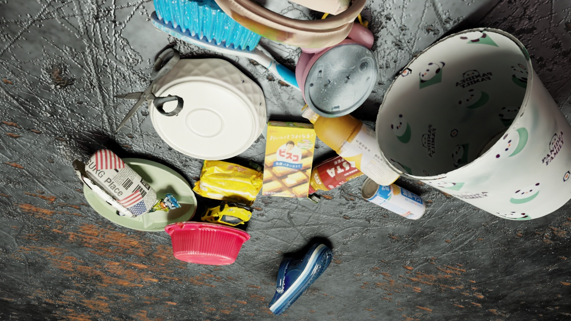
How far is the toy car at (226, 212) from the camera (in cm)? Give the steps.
Edge pixels: (205, 210), (250, 217)
True span across the view ≈ 9.8 cm
Apparent span = √((250 − 205)² + (217 − 210)²) = 46 px
Focal length ≈ 410 px
Distance from the camera = focal length × true span ÷ apparent span = 410 × 9.8 ÷ 46 = 87.3 cm
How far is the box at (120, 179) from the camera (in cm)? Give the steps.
Edge pixels: (76, 160), (140, 215)
True span across the view ≈ 16.0 cm
Apparent span = √((140 − 76)² + (215 − 160)²) = 84 px
Distance from the camera = focal length × true span ÷ apparent span = 410 × 16.0 ÷ 84 = 78.1 cm
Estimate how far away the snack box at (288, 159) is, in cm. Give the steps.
Edge pixels: (291, 122), (285, 197)
True span across the view ≈ 13.8 cm
Apparent span = √((291 − 285)² + (197 − 122)²) = 75 px
Distance from the camera = focal length × true span ÷ apparent span = 410 × 13.8 ÷ 75 = 75.4 cm
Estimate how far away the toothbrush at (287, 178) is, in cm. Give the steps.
Edge pixels: (263, 175), (310, 175)
True span across the view ≈ 9.8 cm
Apparent span = 310 − 263 = 47 px
Distance from the camera = focal length × true span ÷ apparent span = 410 × 9.8 ÷ 47 = 85.5 cm
